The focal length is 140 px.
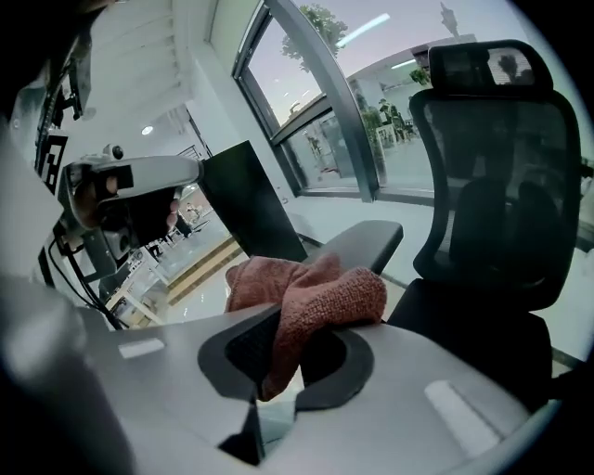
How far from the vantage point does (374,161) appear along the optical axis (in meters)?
0.759

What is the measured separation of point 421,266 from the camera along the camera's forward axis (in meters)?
0.346

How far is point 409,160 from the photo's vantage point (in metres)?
0.585

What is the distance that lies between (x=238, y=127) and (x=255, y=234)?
44.33 inches

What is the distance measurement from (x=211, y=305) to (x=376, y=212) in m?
1.796

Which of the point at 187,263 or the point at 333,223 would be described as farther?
the point at 187,263

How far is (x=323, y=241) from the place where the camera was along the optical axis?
1.193 metres

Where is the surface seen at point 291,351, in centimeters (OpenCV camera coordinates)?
(-0.3, 7.7, 7.8)

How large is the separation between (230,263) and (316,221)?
1465 mm

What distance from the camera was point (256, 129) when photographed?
4.008 feet

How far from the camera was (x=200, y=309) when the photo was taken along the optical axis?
1.360m

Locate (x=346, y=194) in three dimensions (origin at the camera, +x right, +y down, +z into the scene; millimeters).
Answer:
(381, -319, 1015)

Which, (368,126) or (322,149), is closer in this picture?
(368,126)

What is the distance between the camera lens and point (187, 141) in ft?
14.893

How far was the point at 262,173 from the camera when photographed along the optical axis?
85.3 cm

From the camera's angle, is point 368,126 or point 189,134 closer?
point 368,126

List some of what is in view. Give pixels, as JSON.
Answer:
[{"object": "cloth", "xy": [320, 291]}]

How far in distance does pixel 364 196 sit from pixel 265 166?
1038 mm
